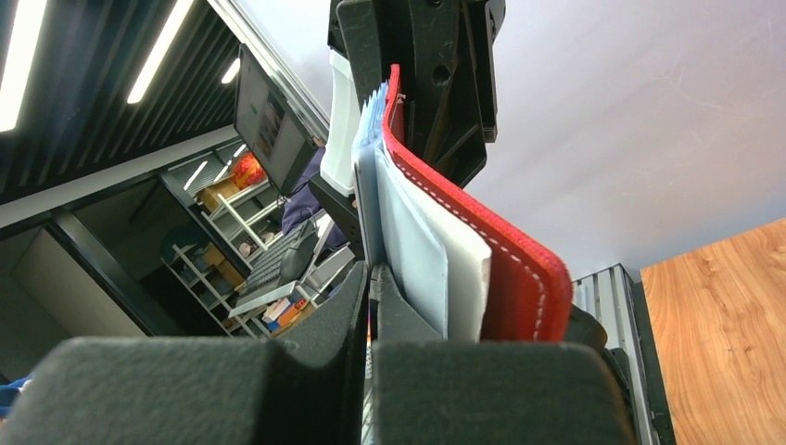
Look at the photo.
[request] Is the thin red cover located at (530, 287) to the gripper's left or to its right?
[reply] Pretty sure it's right.
